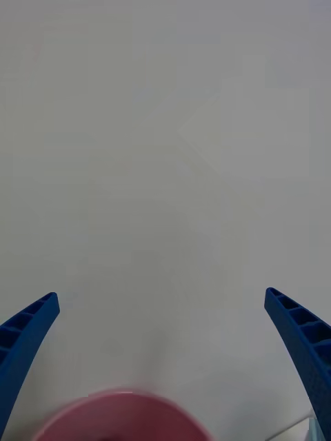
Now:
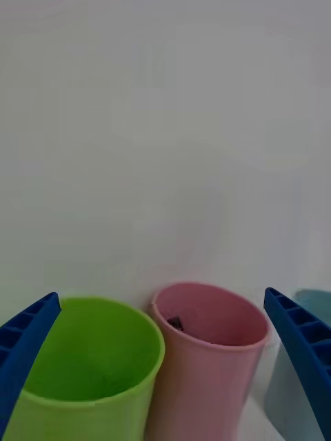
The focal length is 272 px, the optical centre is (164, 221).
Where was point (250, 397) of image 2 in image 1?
out of view
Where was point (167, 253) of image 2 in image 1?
[59, 353]
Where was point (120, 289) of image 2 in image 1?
out of view
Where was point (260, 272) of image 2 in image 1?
[255, 348]
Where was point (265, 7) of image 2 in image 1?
out of view
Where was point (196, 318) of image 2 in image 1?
out of view
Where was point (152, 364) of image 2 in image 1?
out of view
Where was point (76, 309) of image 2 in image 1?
out of view
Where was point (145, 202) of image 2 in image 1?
out of view
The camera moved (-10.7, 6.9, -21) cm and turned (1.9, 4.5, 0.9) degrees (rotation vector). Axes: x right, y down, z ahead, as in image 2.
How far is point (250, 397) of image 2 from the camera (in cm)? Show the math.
Same point in image 1: out of view, so can't triangulate
Depth by eye ≈ 51.9 cm
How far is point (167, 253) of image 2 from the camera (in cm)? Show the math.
Same point in image 1: (59, 353)
Lens distortion: small
Corrected for the turn = (59, 353) rotated by (-1.9, -4.5, -0.9) degrees = (34, 371)
Shift in x = 34 − 167 = -133 px
Pixels from centre = 34 − 164 = -130 px
Depth = (focal length × move right − pixels from centre × move ahead) ÷ shift = (272 × (-10.7) − (-130) × (-21)) ÷ (-133) = (-2910.4 − 2730) ÷ (-133) = -5640.4 ÷ (-133) = 42.4 cm
